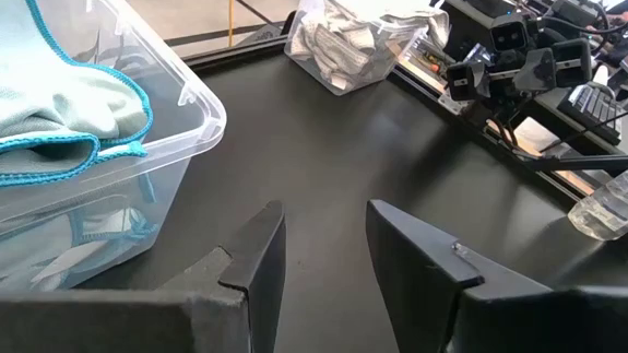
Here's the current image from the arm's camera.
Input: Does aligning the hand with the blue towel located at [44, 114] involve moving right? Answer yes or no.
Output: No.
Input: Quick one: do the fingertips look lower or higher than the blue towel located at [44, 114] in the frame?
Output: Lower.
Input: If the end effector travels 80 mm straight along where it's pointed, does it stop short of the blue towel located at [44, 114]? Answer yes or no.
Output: No.
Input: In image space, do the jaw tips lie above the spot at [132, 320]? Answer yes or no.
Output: Yes.
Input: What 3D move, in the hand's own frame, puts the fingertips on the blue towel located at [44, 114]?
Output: Left by 123 mm; up by 20 mm; forward by 60 mm.
